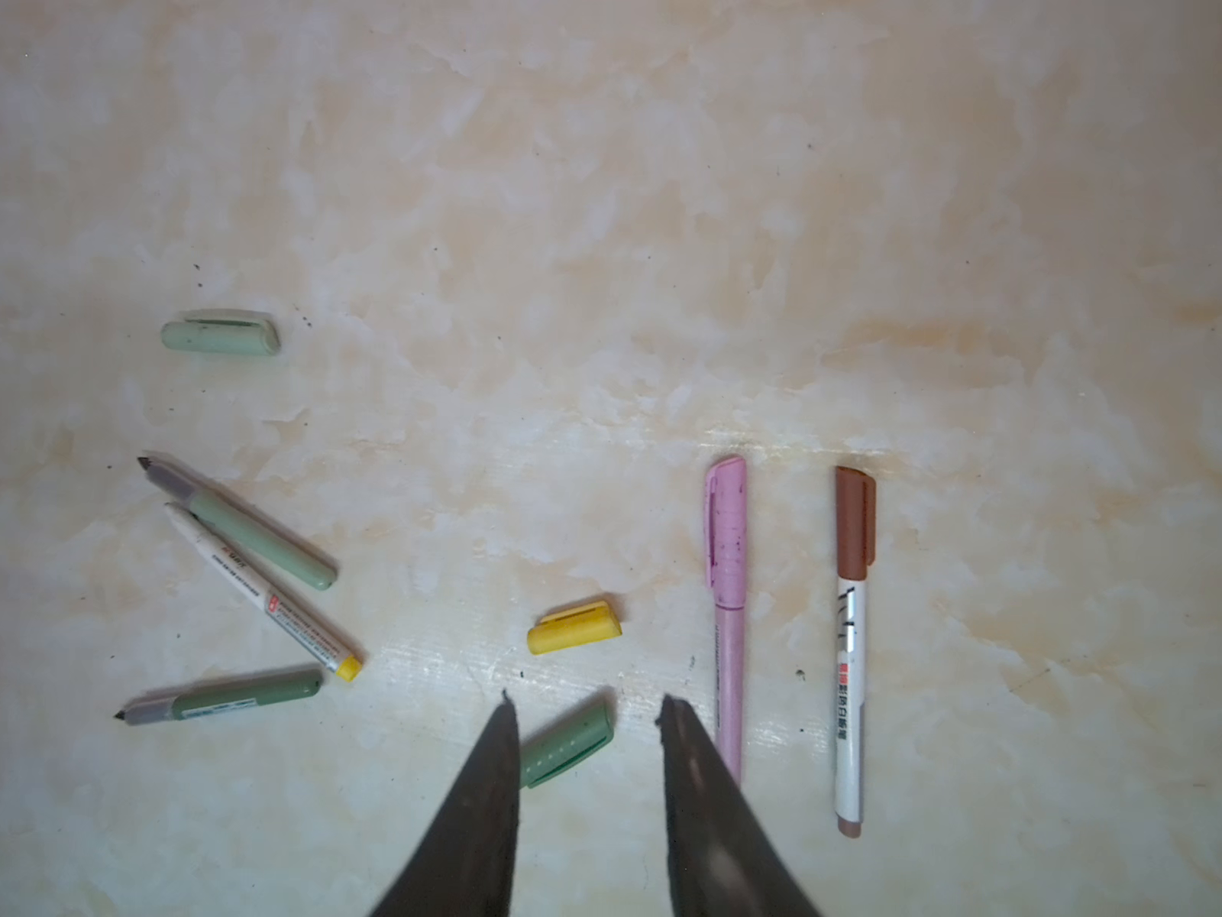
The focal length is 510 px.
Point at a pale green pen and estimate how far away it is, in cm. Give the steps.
Position in the image: (243, 529)
Edges: (141, 465), (330, 585)
Size in the image = √((330 − 141)² + (585 − 465)²) = 224 px
True size ≈ 11.7 cm
Distance = focal length × true size ÷ size in the image = 510 × 11.7 ÷ 224 = 26.6 cm
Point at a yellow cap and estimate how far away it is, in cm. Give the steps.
Position in the image: (579, 625)
Edges: (527, 637), (616, 616)
Size in the image = √((616 − 527)² + (637 − 616)²) = 91 px
True size ≈ 4.1 cm
Distance = focal length × true size ÷ size in the image = 510 × 4.1 ÷ 91 = 23.0 cm
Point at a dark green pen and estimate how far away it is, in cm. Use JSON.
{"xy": [269, 689], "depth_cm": 25.3}
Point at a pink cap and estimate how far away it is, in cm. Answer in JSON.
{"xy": [727, 475], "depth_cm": 21.4}
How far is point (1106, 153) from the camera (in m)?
0.195
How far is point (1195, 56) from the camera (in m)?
0.190
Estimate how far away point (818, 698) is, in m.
0.219
